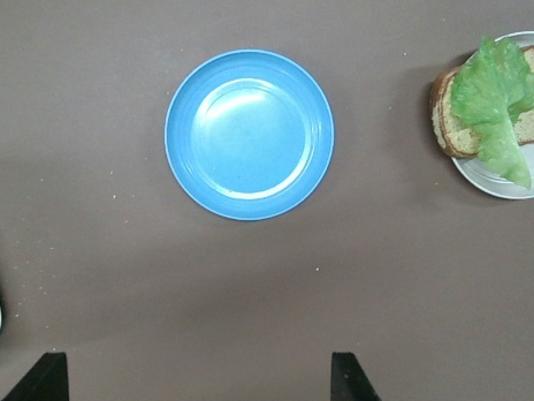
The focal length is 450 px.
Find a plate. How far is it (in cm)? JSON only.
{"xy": [250, 119], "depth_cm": 53.3}
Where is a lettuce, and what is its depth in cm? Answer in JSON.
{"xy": [495, 86], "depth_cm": 48.2}
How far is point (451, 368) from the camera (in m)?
0.586
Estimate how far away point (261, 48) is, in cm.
53.3
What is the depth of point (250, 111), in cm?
53.2
